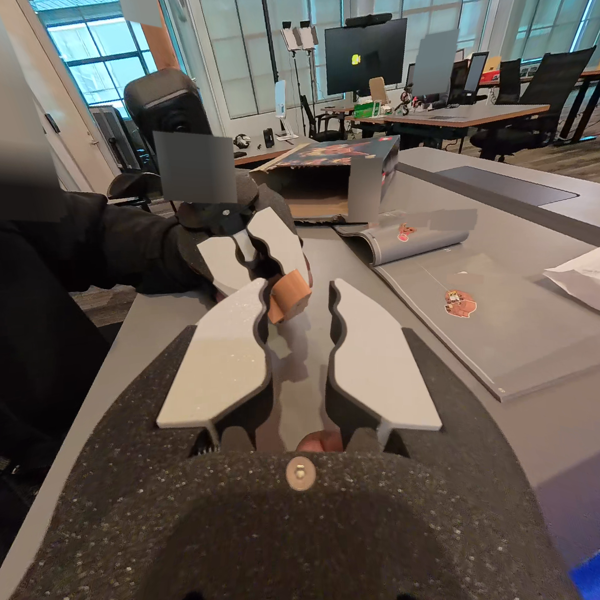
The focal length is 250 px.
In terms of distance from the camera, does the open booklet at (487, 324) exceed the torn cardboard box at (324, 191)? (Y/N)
N

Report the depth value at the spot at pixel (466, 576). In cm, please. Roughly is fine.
4

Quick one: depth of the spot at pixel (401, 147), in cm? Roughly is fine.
284

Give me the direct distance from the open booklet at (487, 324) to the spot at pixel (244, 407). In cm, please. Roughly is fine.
24

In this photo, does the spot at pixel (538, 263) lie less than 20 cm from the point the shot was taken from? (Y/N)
N

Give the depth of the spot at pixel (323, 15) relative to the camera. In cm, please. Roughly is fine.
463

